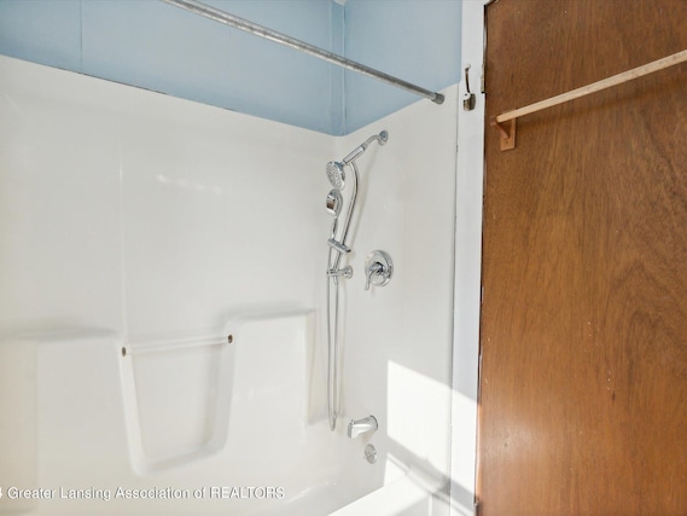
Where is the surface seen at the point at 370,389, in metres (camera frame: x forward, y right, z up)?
(1.49, 0.11, -0.55)

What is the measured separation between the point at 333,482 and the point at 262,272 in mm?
993

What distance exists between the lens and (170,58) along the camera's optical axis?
1407 millimetres

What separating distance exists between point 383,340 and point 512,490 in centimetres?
63

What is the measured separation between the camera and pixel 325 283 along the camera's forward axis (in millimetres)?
1735

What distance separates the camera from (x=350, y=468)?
1548 mm

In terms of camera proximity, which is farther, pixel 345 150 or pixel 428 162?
pixel 345 150

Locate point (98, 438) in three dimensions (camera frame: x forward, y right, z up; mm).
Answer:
(1203, -797, -586)

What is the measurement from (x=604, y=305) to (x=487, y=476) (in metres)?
0.62

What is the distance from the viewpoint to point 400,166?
1.36 metres

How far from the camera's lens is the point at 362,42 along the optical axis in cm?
165

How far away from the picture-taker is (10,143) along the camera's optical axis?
3.71 ft

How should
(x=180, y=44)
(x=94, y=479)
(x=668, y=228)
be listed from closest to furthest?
(x=668, y=228) < (x=94, y=479) < (x=180, y=44)

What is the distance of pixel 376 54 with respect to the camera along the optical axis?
1.57m

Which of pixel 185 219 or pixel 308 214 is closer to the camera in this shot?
pixel 185 219

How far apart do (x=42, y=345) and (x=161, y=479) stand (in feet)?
2.01

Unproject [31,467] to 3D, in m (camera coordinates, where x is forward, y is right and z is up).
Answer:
(1.13, -0.95, -0.64)

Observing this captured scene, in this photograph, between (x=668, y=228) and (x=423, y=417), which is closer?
(x=668, y=228)

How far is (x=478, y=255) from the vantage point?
3.66 ft

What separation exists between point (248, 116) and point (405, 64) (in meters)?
0.67

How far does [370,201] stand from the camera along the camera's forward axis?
151 centimetres

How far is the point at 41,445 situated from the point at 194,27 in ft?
5.08

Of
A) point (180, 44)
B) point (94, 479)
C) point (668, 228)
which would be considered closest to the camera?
point (668, 228)
